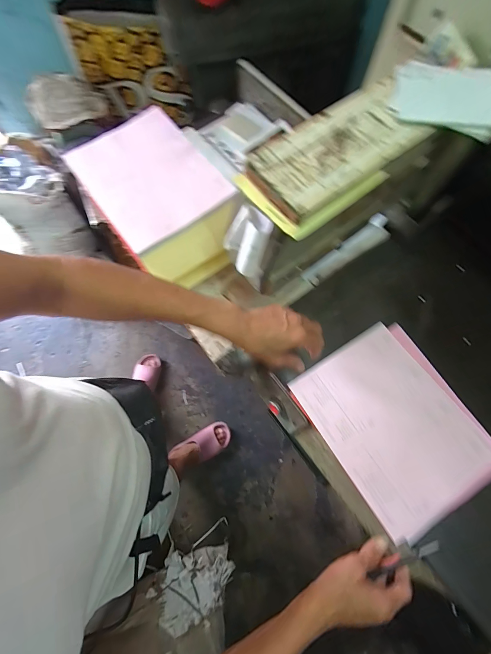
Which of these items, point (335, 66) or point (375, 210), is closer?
point (375, 210)

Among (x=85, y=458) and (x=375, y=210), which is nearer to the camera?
(x=85, y=458)

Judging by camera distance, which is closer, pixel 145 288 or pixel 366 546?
pixel 145 288

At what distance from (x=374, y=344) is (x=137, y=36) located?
105.0cm

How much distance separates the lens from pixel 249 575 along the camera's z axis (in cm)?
122.3

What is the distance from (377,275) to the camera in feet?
2.03

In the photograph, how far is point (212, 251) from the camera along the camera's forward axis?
0.55 m

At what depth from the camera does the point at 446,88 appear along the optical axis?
1.304 feet

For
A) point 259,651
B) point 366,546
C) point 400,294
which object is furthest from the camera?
point 400,294

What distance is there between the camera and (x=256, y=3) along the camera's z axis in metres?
0.71

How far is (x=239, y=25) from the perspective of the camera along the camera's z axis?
0.72 meters

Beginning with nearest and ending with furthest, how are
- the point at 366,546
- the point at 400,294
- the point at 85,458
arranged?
the point at 85,458 < the point at 366,546 < the point at 400,294

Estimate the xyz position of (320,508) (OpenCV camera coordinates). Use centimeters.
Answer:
(32.8, 79.2, 129.0)

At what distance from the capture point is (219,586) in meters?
1.05

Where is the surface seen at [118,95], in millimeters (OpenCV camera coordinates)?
(-423, -771, 987)

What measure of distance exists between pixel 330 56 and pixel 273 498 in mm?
1615

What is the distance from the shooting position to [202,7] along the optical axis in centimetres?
71.2

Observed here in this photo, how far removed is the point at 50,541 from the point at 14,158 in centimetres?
141.4

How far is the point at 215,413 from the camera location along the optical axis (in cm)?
138.6

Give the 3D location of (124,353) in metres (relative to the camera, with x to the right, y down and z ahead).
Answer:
(-0.622, 0.136, 1.517)

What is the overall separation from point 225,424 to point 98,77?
136.1 centimetres

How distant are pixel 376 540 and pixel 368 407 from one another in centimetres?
18.9

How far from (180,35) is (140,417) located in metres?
0.92
